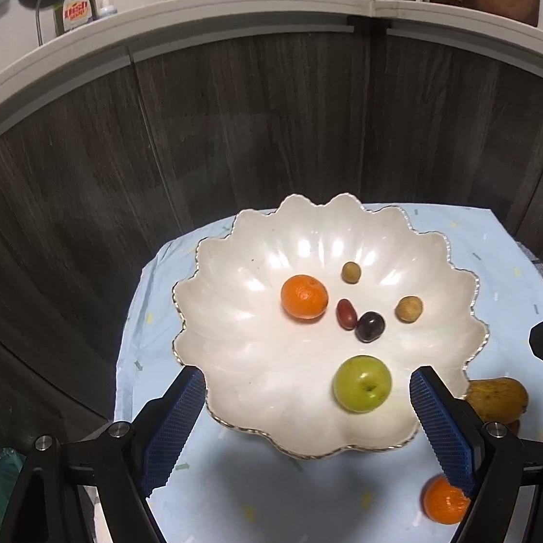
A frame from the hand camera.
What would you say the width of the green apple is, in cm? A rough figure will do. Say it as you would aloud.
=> Five centimetres.
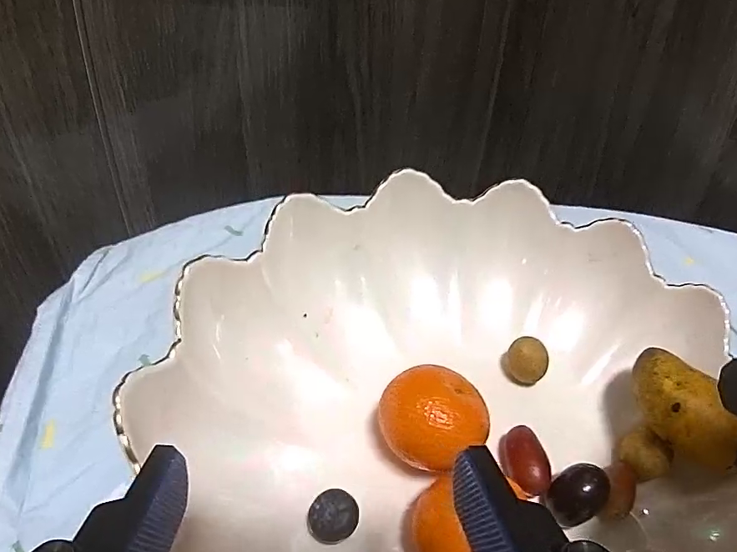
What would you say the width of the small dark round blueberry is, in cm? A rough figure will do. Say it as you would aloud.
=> Two centimetres.
